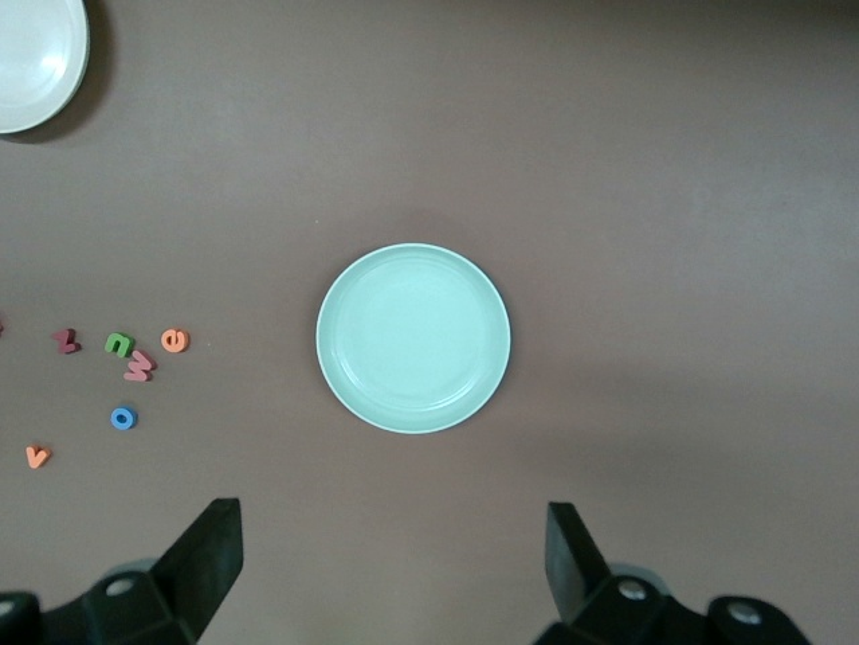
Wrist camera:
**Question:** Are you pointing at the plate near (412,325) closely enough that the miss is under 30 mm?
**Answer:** yes

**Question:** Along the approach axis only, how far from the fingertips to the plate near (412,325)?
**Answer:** 390 mm ahead.

